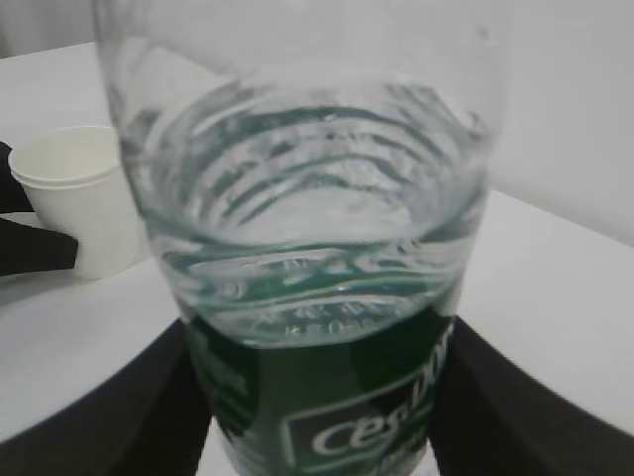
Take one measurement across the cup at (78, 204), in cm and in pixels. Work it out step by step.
Physical size ≈ 10.6 cm
Edge pixels: (56, 130), (101, 278)
Size in pixels = √((101 − 56)² + (278 − 130)²) = 155 px
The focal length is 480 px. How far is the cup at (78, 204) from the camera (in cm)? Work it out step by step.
Depth = focal length × physical size / size in pixels = 480 × 10.6 / 155 = 32.8 cm
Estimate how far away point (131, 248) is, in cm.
36.2
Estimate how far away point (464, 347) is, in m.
0.094
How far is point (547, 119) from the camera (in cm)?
42.2
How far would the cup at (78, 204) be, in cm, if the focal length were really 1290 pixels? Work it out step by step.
Depth = focal length × physical size / size in pixels = 1290 × 10.6 / 155 = 88.2 cm
